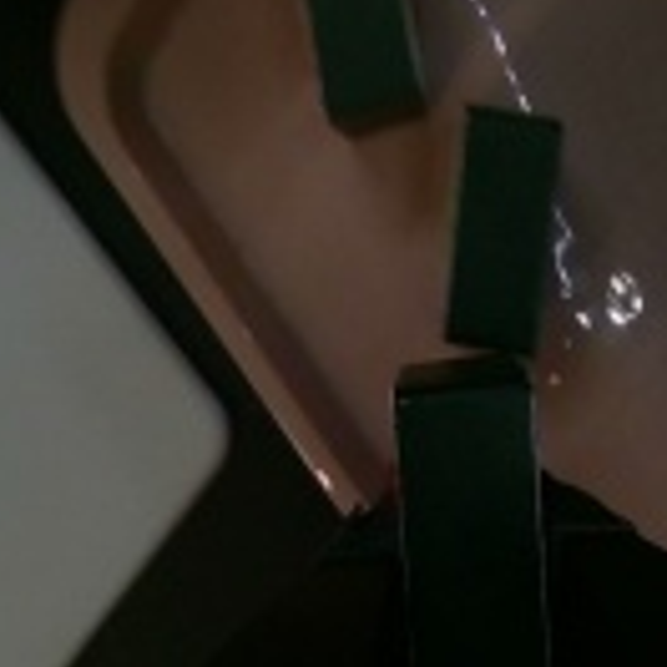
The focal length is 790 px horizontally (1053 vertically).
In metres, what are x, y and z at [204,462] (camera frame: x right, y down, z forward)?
(-0.034, 0.026, 0.215)

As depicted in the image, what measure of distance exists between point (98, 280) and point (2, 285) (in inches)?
1.01

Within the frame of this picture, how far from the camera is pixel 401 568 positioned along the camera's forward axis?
104 mm

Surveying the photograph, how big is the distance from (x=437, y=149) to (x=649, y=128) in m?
0.053

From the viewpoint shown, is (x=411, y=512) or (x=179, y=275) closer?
(x=411, y=512)

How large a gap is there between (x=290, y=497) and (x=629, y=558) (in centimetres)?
12.3

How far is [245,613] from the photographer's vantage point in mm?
216

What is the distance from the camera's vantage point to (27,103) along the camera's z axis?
0.216 metres

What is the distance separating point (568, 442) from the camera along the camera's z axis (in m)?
0.201

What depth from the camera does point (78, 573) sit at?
0.221 meters

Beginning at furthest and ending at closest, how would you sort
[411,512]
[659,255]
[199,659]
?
[199,659]
[659,255]
[411,512]

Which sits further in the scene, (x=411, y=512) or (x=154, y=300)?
(x=154, y=300)

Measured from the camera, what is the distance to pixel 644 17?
19.2 centimetres

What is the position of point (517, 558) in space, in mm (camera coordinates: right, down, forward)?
(24, 22, 100)

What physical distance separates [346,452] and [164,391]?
0.163 ft

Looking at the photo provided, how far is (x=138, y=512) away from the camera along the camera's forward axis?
218 millimetres

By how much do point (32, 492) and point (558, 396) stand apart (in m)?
0.142

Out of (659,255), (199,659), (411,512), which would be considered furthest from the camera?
(199,659)

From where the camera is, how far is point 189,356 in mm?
214

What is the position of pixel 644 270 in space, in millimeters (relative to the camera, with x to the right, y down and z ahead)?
(79, -12, 196)

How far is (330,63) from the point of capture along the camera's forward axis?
0.521ft
